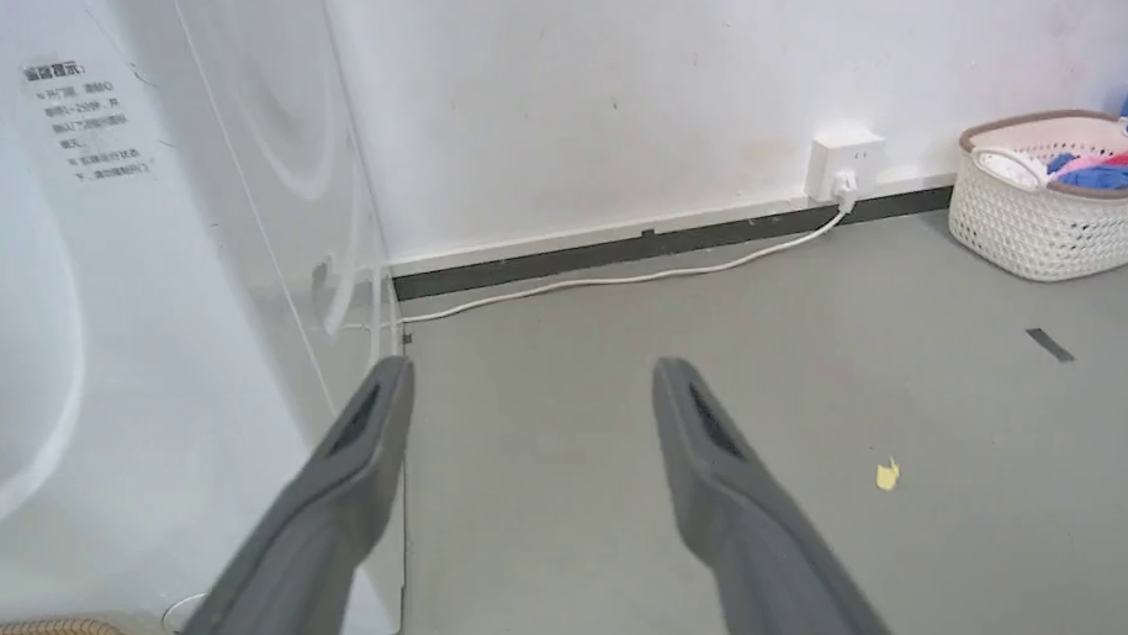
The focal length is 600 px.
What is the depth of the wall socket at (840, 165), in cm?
88.4
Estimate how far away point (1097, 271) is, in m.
0.806
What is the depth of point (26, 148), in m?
0.231
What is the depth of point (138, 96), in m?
0.226
